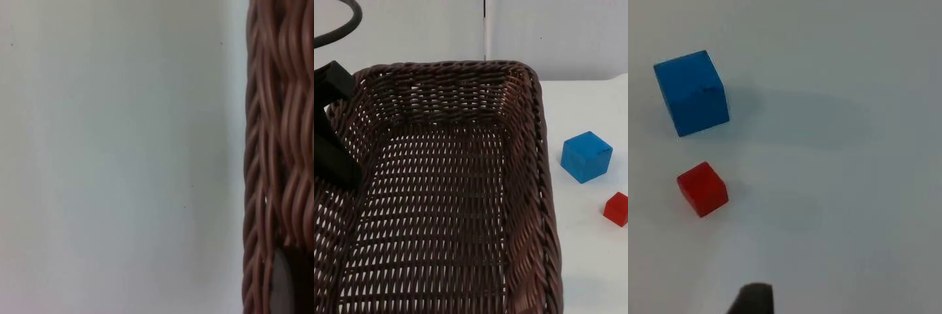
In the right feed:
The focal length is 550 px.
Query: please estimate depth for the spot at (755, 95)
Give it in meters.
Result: 0.533 meters.
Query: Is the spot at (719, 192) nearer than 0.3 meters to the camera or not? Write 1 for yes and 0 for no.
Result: 0
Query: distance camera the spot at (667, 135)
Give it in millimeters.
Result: It's 507 millimeters away.
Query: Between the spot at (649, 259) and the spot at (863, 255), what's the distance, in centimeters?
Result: About 16.8 centimeters apart.
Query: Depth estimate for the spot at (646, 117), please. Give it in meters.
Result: It's 0.520 meters away.
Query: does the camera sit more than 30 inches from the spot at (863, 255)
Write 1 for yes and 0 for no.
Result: 0
